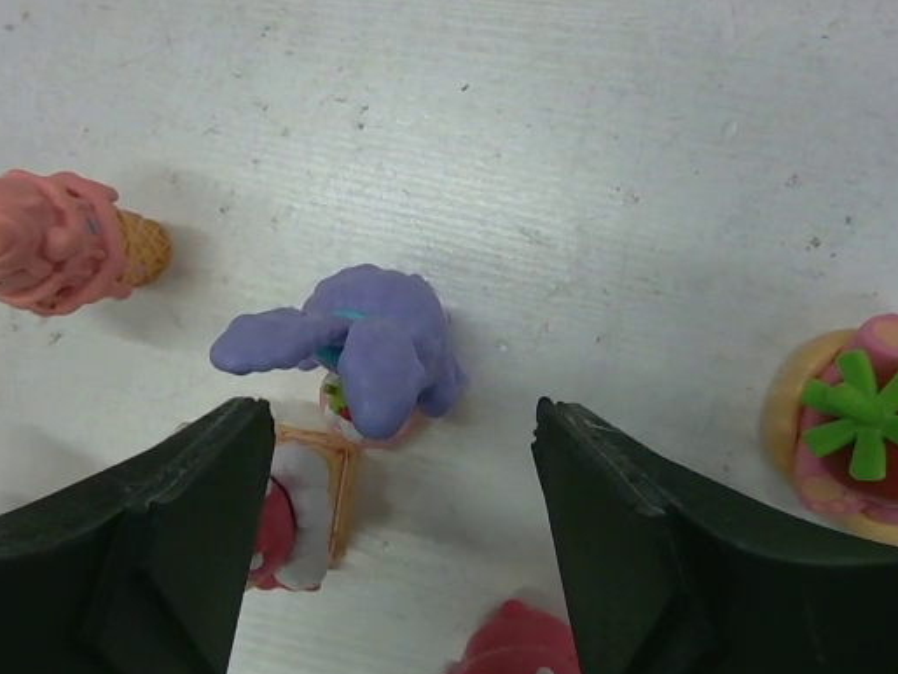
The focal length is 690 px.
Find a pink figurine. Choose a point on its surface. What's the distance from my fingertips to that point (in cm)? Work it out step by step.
Where the fingertips would meet: pixel (393, 388), depth ≈ 14.9 cm
Pink figurine: pixel (48, 243), depth ≈ 15.9 cm
Forward = object depth − fingertip depth = 15.9 − 14.9 = 1.0 cm
Right of the fingertips ≈ -8.1 cm
Down from the fingertips ≈ -3.2 cm
Total distance = √(forward² + right² + down²) = √(1.0² + (-8.1)² + (-3.2)²) = 8.8 cm
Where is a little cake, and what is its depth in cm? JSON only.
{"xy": [867, 409], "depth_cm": 13.3}
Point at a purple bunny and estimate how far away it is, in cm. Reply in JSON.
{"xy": [373, 322], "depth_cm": 13.4}
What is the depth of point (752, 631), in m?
0.059
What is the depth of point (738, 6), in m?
0.189
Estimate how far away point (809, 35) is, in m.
0.185
